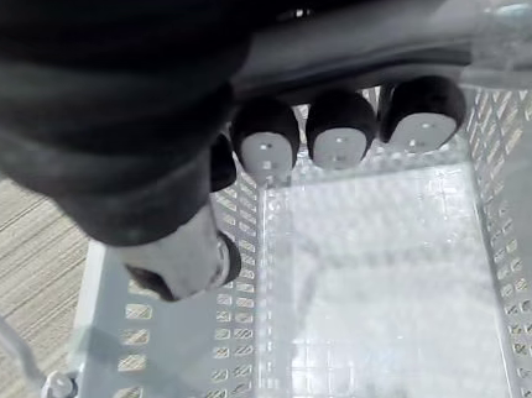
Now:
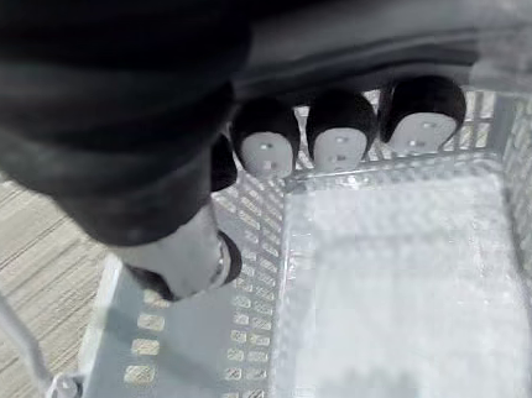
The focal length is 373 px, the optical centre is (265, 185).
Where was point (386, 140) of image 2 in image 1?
on the gripper
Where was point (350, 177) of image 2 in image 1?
hidden
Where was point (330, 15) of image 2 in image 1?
moved
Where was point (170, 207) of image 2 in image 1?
on the gripper
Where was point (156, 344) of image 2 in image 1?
hidden
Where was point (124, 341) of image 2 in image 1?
hidden
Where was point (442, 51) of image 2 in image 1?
on the gripper
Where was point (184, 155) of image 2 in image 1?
on the gripper
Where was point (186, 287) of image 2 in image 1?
on the gripper
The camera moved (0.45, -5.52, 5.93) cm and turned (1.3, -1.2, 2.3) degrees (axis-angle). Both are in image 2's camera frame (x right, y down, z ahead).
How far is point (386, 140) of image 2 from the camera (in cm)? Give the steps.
Match in image 1: it moves with the camera, so can't triangulate
Estimated depth ~ 9.5 cm
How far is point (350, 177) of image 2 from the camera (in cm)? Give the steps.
Match in image 1: hidden, so can't triangulate
Estimated depth ~ 42.6 cm
